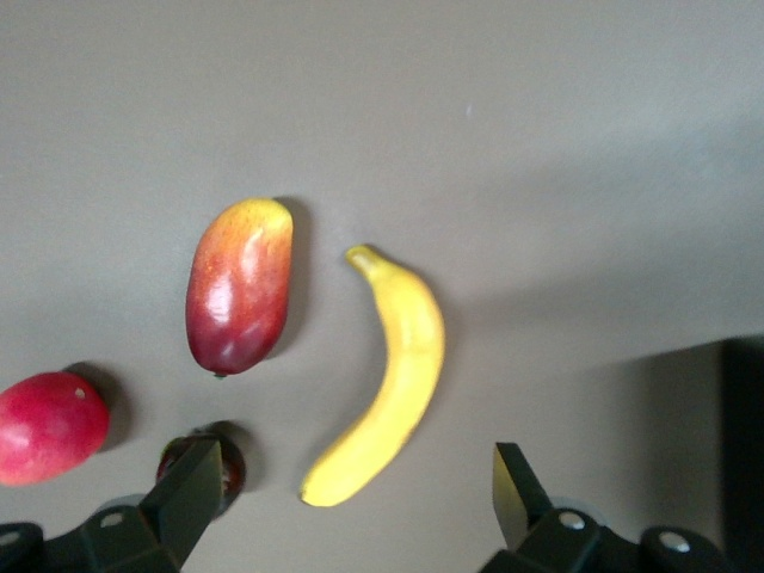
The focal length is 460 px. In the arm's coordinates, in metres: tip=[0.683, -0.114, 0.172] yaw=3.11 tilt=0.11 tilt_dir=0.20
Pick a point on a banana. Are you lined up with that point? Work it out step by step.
Banana: at (394, 376)
Where the gripper would land: (392, 363)
Error right in the picture: about 0.001 m
Error up in the picture: about -0.008 m
Picture right, in the arm's axes = (cos(yaw), sin(yaw)) = (cos(3.11), sin(3.11)) = (-1.000, 0.032)
Picture up, in the arm's axes = (-sin(yaw), cos(yaw)) = (-0.032, -1.000)
Move = error right * picture right + error up * picture up = 0.001 * (-1.000, 0.032) + (-0.008) * (-0.032, -1.000) = (-0.001, 0.008) m
New position = tip + move = (0.683, -0.114) + (-0.001, 0.008) = (0.682, -0.106) m
Distance to move = sqrt((-0.001)^2 + 0.008^2) = 0.008 m
Lined up (within 0.02 m)? 0.008 < 0.02, so yes
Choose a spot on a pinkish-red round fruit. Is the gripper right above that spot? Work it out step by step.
Pinkish-red round fruit: at (48, 427)
Where the gripper would land: (392, 363)
Error right in the picture: about -0.233 m
Error up in the picture: about -0.042 m
Picture right, in the arm's axes = (cos(yaw), sin(yaw)) = (cos(3.11), sin(3.11)) = (-1.000, 0.032)
Picture up, in the arm's axes = (-sin(yaw), cos(yaw)) = (-0.032, -1.000)
Move = error right * picture right + error up * picture up = -0.233 * (-1.000, 0.032) + (-0.042) * (-0.032, -1.000) = (0.234, 0.035) m
New position = tip + move = (0.683, -0.114) + (0.234, 0.035) = (0.917, -0.079) m
Distance to move = sqrt(0.234^2 + 0.035^2) = 0.237 m
Lined up (within 0.02 m)? 0.237 >= 0.02, so no
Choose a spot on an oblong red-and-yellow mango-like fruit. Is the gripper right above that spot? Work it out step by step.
Oblong red-and-yellow mango-like fruit: at (239, 301)
Where the gripper would land: (392, 363)
Error right in the picture: about -0.092 m
Error up in the picture: about 0.044 m
Picture right, in the arm's axes = (cos(yaw), sin(yaw)) = (cos(3.11), sin(3.11)) = (-1.000, 0.032)
Picture up, in the arm's axes = (-sin(yaw), cos(yaw)) = (-0.032, -1.000)
Move = error right * picture right + error up * picture up = -0.092 * (-1.000, 0.032) + 0.044 * (-0.032, -1.000) = (0.091, -0.047) m
New position = tip + move = (0.683, -0.114) + (0.091, -0.047) = (0.774, -0.161) m
Distance to move = sqrt(0.091^2 + (-0.047)^2) = 0.102 m
Lined up (within 0.02 m)? 0.102 >= 0.02, so no
